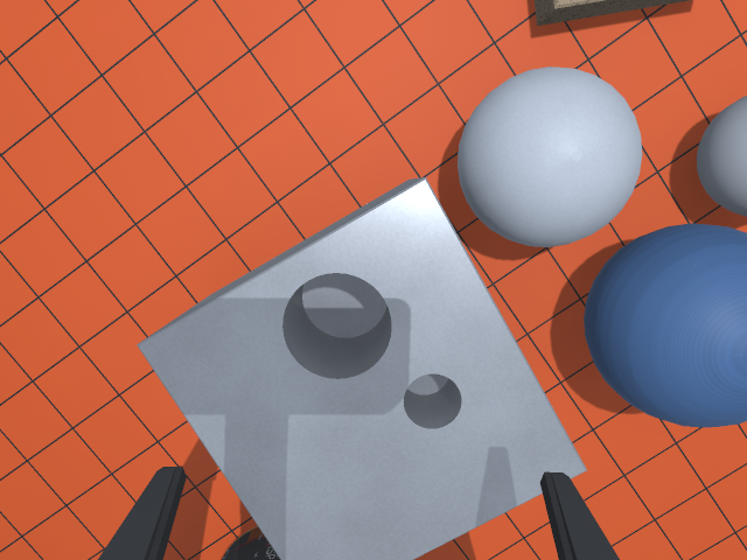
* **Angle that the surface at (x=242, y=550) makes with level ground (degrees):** 90
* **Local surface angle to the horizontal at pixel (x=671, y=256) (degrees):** 63
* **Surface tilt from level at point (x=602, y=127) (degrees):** 23
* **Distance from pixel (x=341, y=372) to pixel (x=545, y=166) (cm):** 8
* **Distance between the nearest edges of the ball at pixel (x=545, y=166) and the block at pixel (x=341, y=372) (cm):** 1
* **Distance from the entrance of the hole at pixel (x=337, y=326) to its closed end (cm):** 4
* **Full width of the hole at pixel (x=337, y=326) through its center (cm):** 3
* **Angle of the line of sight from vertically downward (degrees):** 10
